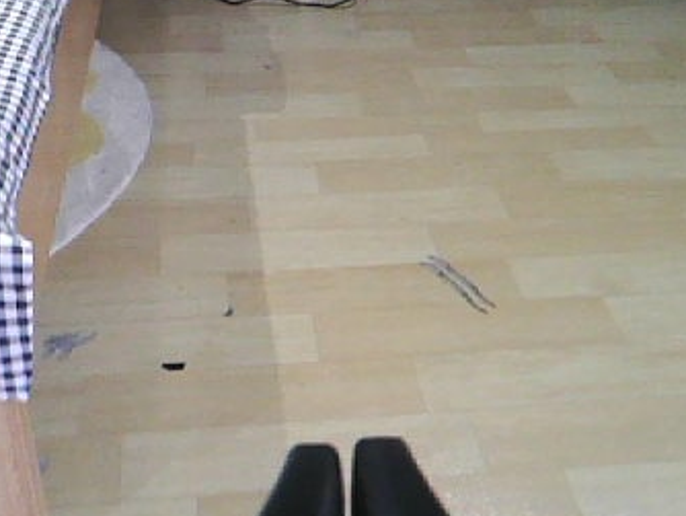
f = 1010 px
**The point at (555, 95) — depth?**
2.4 m

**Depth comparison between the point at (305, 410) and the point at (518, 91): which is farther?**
The point at (518, 91)

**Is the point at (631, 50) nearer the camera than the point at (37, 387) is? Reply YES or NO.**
NO

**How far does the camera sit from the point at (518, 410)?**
1.5 m

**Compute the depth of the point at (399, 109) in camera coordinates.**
2.3 m

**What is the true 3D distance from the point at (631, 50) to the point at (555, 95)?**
0.4 m

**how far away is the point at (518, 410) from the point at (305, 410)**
0.3 m

